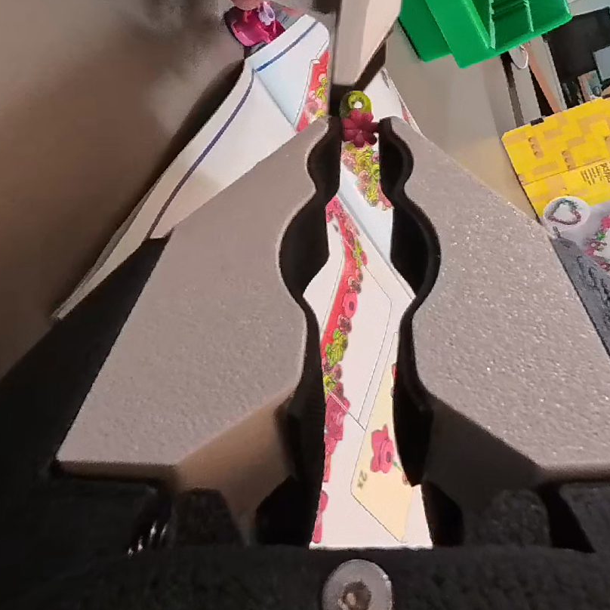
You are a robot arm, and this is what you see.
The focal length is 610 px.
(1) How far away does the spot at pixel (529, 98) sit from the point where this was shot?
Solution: 78.9 cm
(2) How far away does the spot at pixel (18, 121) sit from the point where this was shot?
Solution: 13.3 cm
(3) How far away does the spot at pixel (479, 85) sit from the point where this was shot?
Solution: 54.1 cm
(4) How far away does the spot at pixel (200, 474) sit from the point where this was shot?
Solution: 7.1 cm
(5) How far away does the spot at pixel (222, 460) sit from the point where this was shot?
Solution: 7.2 cm
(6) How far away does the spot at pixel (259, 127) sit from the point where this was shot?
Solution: 20.3 cm
